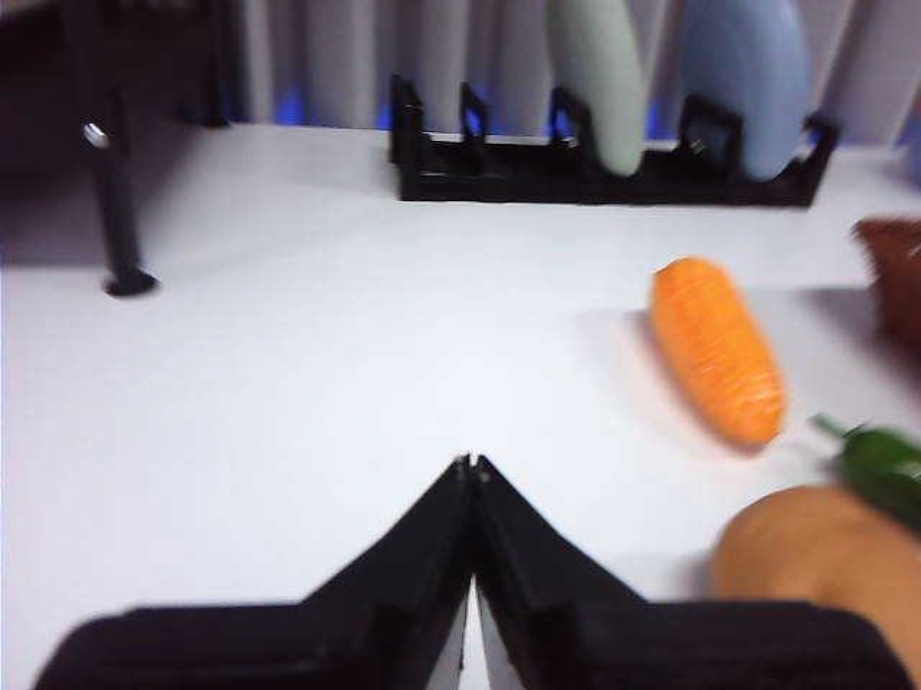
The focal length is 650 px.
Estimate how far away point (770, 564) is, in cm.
20.1
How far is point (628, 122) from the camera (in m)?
0.541
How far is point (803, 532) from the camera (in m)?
0.204
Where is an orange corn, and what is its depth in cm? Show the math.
Position in the image: (714, 348)
Endpoints: (677, 375), (757, 331)
Size in pixels = sqrt((757 - 677)**2 + (375 - 331)**2) = 91 px
Physical size ~ 4.5 cm
Depth = focal length * physical size / size in pixels = 650 * 4.5 / 91 = 32.1 cm
